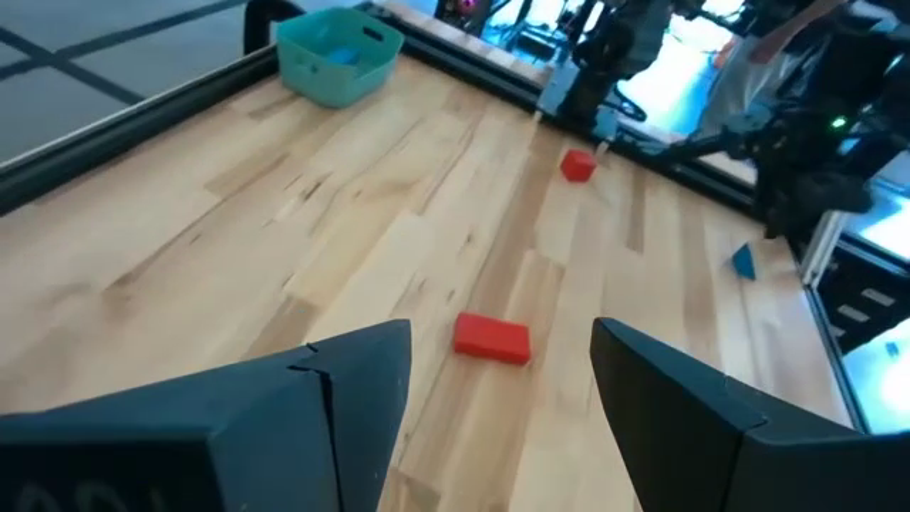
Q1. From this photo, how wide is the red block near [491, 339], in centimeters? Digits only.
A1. 3.1

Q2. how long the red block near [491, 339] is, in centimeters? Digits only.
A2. 6.2

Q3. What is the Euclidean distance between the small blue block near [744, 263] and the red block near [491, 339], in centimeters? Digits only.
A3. 40.8

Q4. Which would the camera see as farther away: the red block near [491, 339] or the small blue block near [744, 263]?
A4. small blue block

